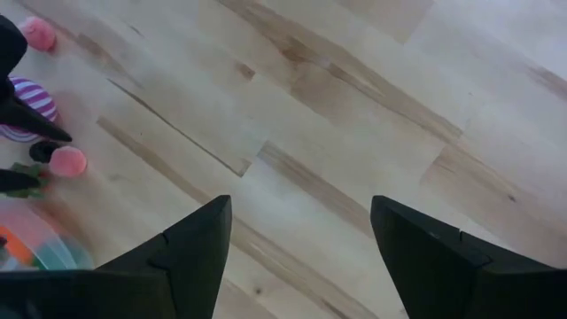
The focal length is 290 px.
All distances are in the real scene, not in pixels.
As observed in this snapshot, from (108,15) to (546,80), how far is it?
1.306 feet

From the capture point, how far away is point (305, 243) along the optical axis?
0.862 feet

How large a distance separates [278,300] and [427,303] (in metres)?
0.22

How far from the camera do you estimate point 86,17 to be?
0.29 metres

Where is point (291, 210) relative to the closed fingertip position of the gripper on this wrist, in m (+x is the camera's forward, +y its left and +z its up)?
(0.154, 0.002, -0.029)

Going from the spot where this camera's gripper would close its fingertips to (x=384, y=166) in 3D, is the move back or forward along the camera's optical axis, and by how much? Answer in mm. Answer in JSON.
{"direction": "forward", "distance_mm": 142}

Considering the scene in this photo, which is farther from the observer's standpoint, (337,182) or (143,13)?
(143,13)

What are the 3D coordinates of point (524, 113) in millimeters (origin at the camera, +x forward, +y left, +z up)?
(235, -199, 37)

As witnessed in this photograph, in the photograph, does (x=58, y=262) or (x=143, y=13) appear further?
(x=143, y=13)

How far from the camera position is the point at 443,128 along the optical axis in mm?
244

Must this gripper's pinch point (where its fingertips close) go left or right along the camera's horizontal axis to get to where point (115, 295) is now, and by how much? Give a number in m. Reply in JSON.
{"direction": "left", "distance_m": 0.034}

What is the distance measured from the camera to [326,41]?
255 millimetres

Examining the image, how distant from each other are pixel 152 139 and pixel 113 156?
0.05 metres

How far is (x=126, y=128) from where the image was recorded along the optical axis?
0.28 metres

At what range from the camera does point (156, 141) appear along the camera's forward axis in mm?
280

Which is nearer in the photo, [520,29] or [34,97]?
[520,29]

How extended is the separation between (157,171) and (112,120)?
70 millimetres

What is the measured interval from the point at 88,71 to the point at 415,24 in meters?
0.32

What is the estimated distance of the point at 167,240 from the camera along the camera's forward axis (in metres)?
0.07

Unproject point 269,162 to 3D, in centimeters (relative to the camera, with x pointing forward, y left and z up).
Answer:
(26.5, 1.2, -0.4)

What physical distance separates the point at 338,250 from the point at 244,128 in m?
0.14

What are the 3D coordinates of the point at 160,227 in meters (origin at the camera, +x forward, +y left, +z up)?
(0.283, 0.120, -0.068)

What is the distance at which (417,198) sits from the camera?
9.78 inches

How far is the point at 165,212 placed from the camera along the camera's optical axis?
281 millimetres

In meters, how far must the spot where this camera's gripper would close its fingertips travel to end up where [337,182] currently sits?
0.15
